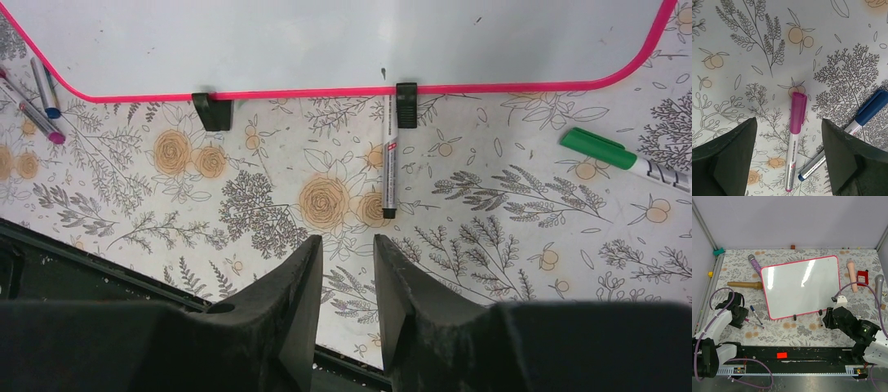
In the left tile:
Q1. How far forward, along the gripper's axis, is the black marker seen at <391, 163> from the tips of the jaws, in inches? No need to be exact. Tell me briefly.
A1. Approx. 4in.

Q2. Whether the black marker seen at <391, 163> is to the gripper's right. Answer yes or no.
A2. yes

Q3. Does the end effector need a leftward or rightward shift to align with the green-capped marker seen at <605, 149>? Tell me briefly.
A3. Right, as far as I can tell.

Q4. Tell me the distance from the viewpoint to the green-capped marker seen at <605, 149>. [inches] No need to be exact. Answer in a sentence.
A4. The green-capped marker seen at <605, 149> sits about 8in away.

